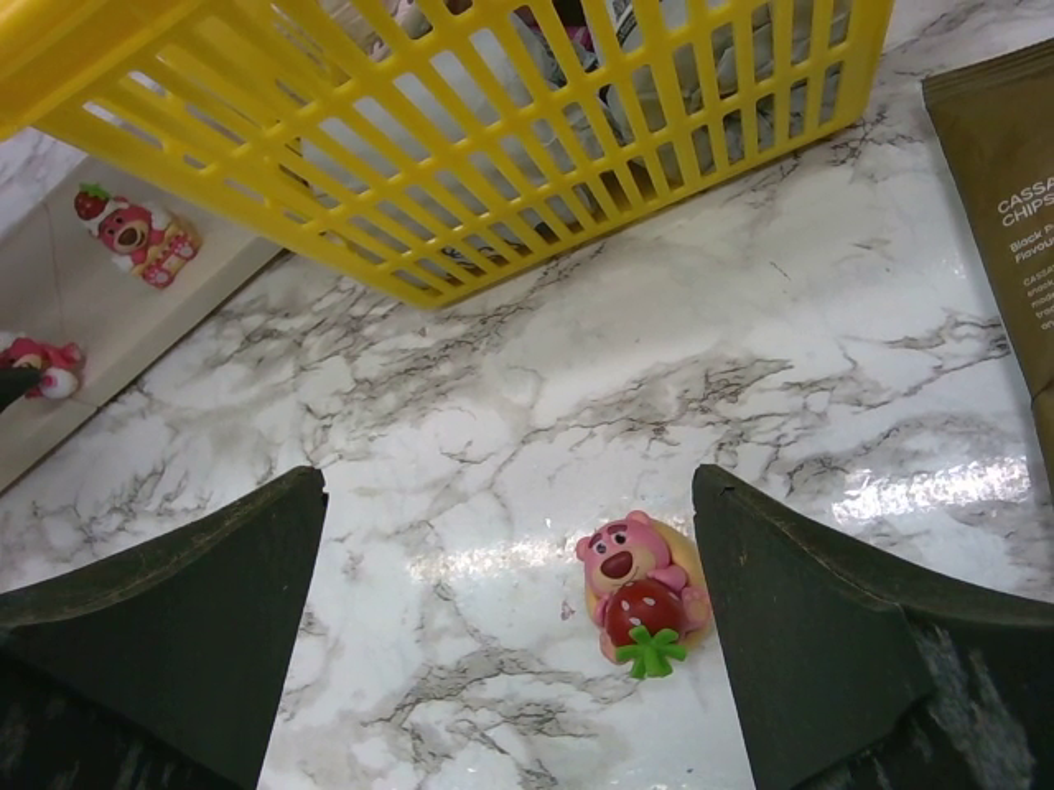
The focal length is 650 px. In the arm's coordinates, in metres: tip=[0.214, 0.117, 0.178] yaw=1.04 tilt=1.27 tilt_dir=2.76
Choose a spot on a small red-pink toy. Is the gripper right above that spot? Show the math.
Small red-pink toy: pixel (152, 242)
Spot straight below the gripper: (657, 553)
Offset right in the image ≈ -0.329 m
Offset up in the image ≈ 0.227 m
Image right, in the arm's axes = (cos(yaw), sin(yaw)) = (cos(1.04), sin(1.04)) = (0.506, 0.862)
Image up, in the arm's axes = (-sin(yaw), cos(yaw)) = (-0.862, 0.506)
Move = offset right × image right + offset up × image up = -0.329 × (0.506, 0.862) + 0.227 × (-0.862, 0.506) = (-0.362, -0.169) m
New position = tip + move = (0.214, 0.117) + (-0.362, -0.169) = (-0.148, -0.052) m
Distance to move = √((-0.362)² + (-0.169)²) = 0.400 m
Lined up (within 0.02 m)? 0.400 ≥ 0.02, so no
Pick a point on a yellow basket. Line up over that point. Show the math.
Yellow basket: pixel (203, 97)
Spot straight below the gripper: (657, 553)
Offset right in the image ≈ -0.092 m
Offset up in the image ≈ 0.127 m
Image right, in the arm's axes = (cos(yaw), sin(yaw)) = (cos(1.04), sin(1.04)) = (0.506, 0.862)
Image up, in the arm's axes = (-sin(yaw), cos(yaw)) = (-0.862, 0.506)
Move = offset right × image right + offset up × image up = -0.092 × (0.506, 0.862) + 0.127 × (-0.862, 0.506) = (-0.156, -0.015) m
New position = tip + move = (0.214, 0.117) + (-0.156, -0.015) = (0.058, 0.102) m
Distance to move = √((-0.156)² + (-0.015)²) = 0.157 m
Lined up before the move (within 0.02 m)? 0.157 ≥ 0.02, so no
